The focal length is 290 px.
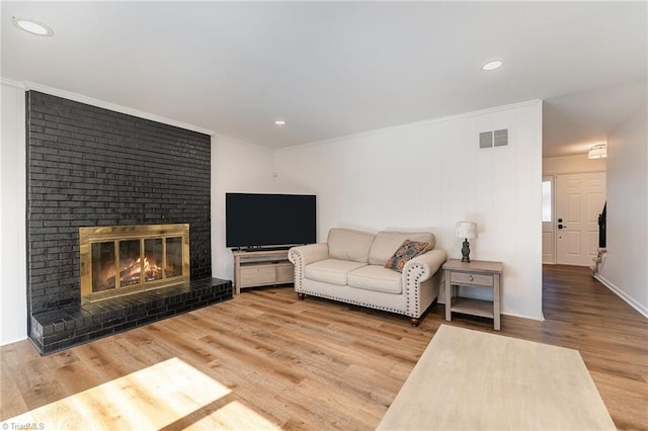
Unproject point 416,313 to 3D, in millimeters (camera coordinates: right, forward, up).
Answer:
(938, 2891, -989)

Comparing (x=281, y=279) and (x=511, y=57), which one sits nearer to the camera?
(x=511, y=57)

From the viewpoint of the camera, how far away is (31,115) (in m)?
2.64

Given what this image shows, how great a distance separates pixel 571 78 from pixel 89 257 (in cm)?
497

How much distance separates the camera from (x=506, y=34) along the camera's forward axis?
6.24 ft

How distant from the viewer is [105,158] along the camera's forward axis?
10.3 ft

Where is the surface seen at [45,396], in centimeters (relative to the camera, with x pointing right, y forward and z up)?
(-179, 183, -116)

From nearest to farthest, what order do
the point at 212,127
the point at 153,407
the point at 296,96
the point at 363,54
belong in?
the point at 153,407, the point at 363,54, the point at 296,96, the point at 212,127

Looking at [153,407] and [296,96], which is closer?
[153,407]

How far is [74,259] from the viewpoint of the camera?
114 inches

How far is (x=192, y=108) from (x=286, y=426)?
3208mm

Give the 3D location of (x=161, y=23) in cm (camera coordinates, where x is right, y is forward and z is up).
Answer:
(-102, 179, 120)

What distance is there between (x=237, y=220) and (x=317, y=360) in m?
2.60

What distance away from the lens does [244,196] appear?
432 centimetres

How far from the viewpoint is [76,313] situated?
2.68 meters

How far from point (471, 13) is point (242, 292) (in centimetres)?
402

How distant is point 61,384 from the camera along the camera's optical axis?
6.40 feet

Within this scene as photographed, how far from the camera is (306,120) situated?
3.71m

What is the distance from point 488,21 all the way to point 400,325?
264 cm

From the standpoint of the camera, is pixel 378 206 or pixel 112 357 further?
pixel 378 206

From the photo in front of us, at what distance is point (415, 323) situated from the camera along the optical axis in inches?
115

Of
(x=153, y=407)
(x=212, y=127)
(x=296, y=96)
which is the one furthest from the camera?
(x=212, y=127)

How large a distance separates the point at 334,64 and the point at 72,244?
3.08 m
